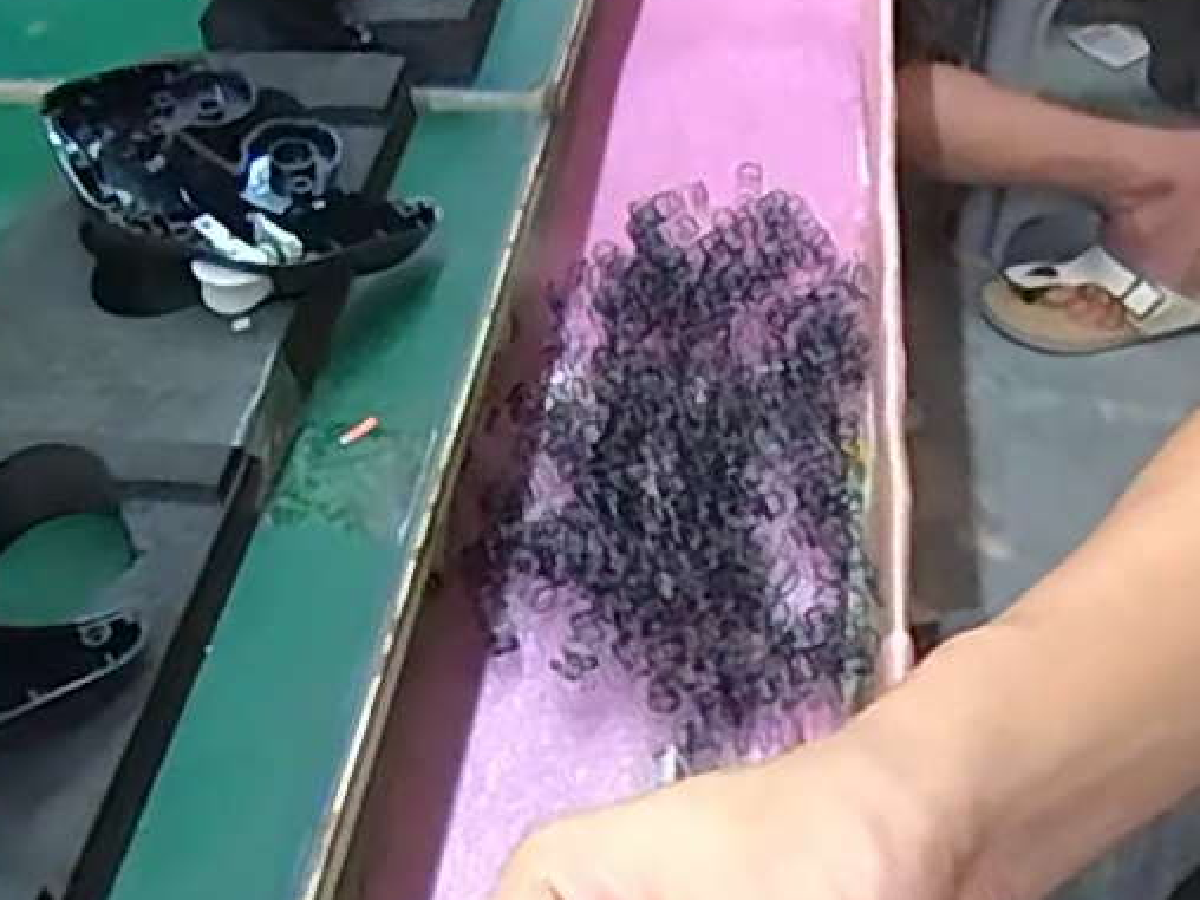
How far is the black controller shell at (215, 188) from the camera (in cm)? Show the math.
Opposite edges: (78, 203), (433, 206)
True span ≈ 13.1 cm
Span in the image = √((433 - 78)² + (206 - 203)²) = 355 px
Focal length ≈ 1370 px
Distance = focal length · true span / span in the image = 1370 · 13.1 / 355 = 50.6 cm
